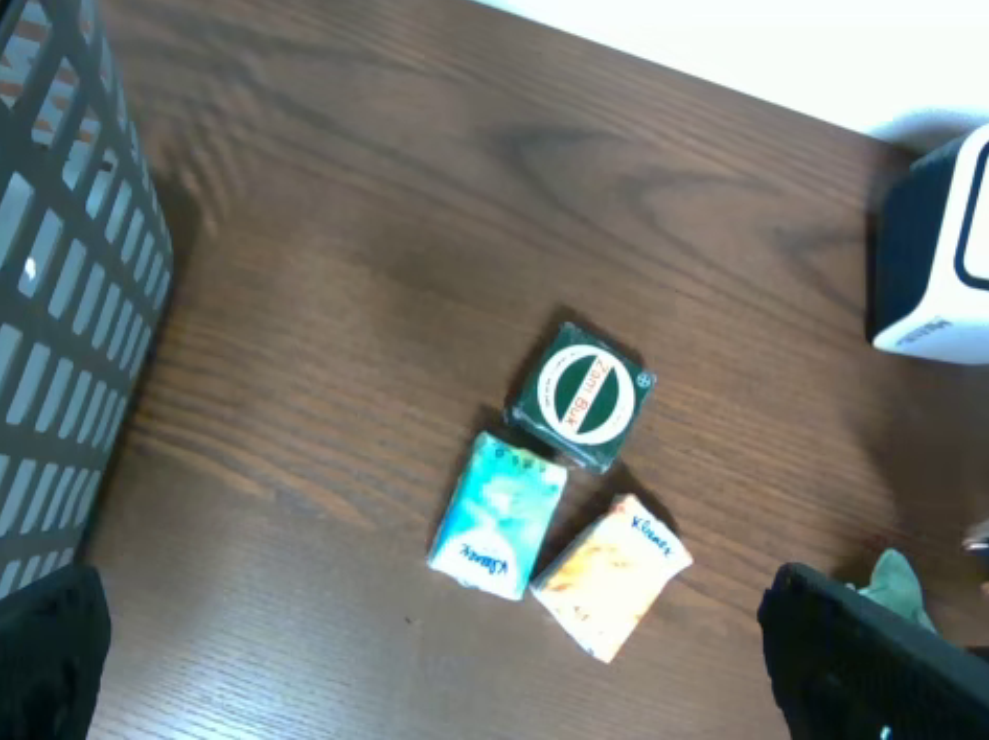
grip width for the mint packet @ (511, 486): 5.0 centimeters.
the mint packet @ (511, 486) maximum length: 7.6 centimeters.
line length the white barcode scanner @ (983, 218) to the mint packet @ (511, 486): 30.1 centimeters.
